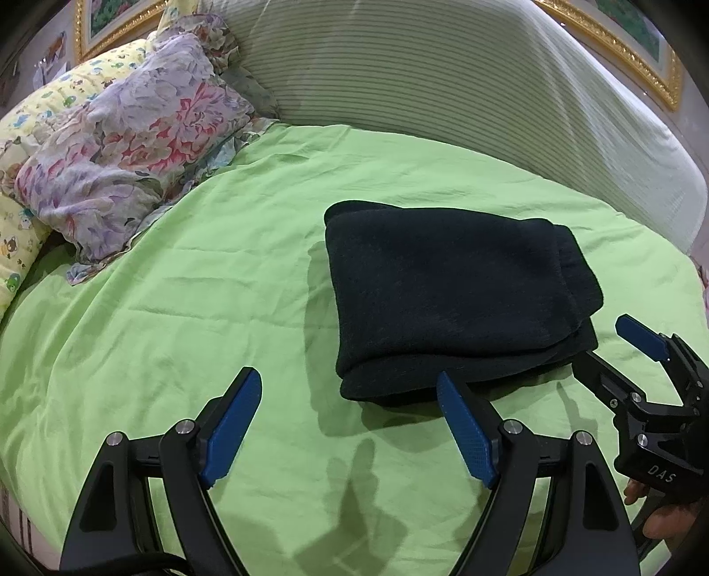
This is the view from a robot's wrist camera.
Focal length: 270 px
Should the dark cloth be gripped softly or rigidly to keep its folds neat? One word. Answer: Softly
From the camera's point of view, which is nearer: the surface at column 358, row 357 or the surface at column 249, row 135? Answer: Looks like the surface at column 358, row 357.
Is the green bed at pixel column 185, row 310 in excess of 400 mm from the lens? Answer: no
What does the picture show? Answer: It shows black grippers with blue pads near a folded dark cloth on a green-sheeted bed.
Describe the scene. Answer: A folded dark cloth lies on a bed covered with a light green sheet, with patterned pillows at the upper left and a pale striped headboard behind. Parts of gold-framed pictures show on the wall. Black grippers with blue pads reach in from the bottom and right, and part of a hand is visible at the lower right.
The surface at column 270, row 156 — depth? Answer: Its depth is about 367 mm.
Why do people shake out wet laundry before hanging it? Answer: To reduce wrinkles
